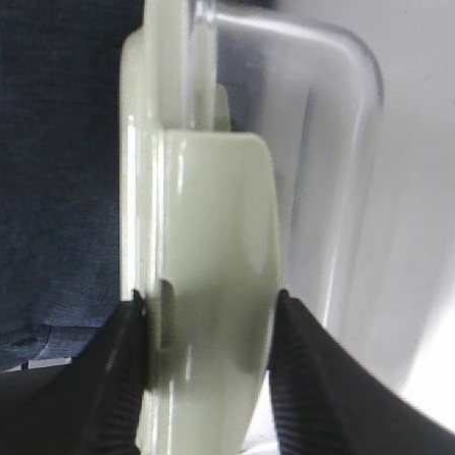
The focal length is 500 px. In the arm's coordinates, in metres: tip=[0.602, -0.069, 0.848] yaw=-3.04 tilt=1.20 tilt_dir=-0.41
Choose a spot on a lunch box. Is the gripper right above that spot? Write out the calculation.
Lunch box: pixel (211, 255)
Where the gripper would land: (411, 314)
Offset right in the image ≈ 0.018 m (measured in the arm's xy plane; from this camera angle, the point appears left of the landing spot)
Offset up in the image ≈ 0.018 m
Image right, in the arm's axes = (cos(yaw), sin(yaw)) = (cos(-3.04), sin(-3.04)) = (-0.995, -0.101)
Image up, in the arm's axes = (-sin(yaw), cos(yaw)) = (0.101, -0.995)
Move = offset right * image right + offset up * image up = 0.018 * (-0.995, -0.101) + 0.018 * (0.101, -0.995) = (-0.016, -0.020) m
Goal = tip + move = (0.602, -0.069) + (-0.016, -0.020) = (0.586, -0.089) m
Distance to move = sqrt((-0.016)^2 + (-0.020)^2) = 0.026 m
Lined up (within 0.02 m)? 0.026 >= 0.02, so no
